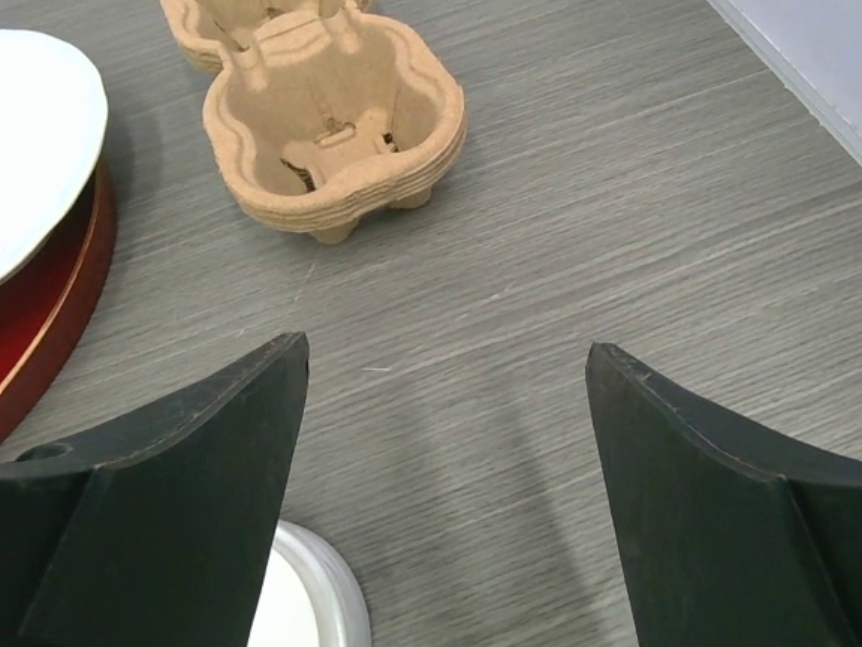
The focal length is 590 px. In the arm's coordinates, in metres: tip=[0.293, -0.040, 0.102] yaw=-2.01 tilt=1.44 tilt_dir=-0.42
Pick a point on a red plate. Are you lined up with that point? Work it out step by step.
Red plate: pixel (32, 318)
Where the gripper would land if it went straight down: (480, 457)
Gap right in the picture ≈ -0.198 m
Gap up in the picture ≈ 0.062 m
Picture right, in the arm's axes = (cos(yaw), sin(yaw)) = (cos(-2.01), sin(-2.01)) = (-0.425, -0.905)
Picture up, in the arm's axes = (-sin(yaw), cos(yaw)) = (0.905, -0.425)
Move = gap right × picture right + gap up × picture up = -0.198 × (-0.425, -0.905) + 0.062 × (0.905, -0.425) = (0.140, 0.153) m
Target = tip + move = (0.293, -0.040) + (0.140, 0.153) = (0.433, 0.113) m
Distance to move = √(0.140² + 0.153²) = 0.207 m
Lined up (within 0.02 m)? 0.207 ≥ 0.02, so no
